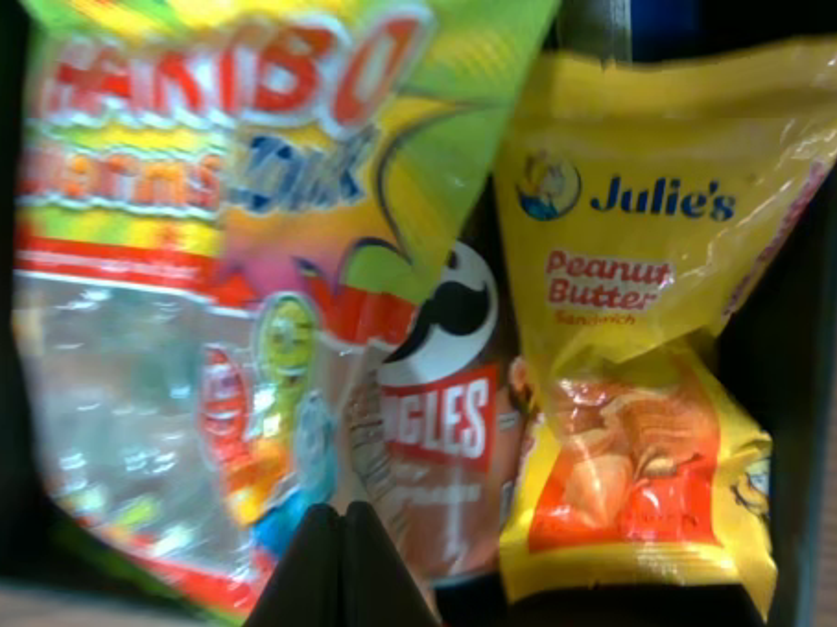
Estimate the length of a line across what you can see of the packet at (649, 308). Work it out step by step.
Real size ≈ 11.6 cm
Edge pixels: (589, 584), (704, 60)
Size in the image = sqrt((704 - 589)^2 + (584 - 60)^2) = 536 px
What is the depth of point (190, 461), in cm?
13.6
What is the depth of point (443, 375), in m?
0.129
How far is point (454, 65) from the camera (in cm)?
11.4
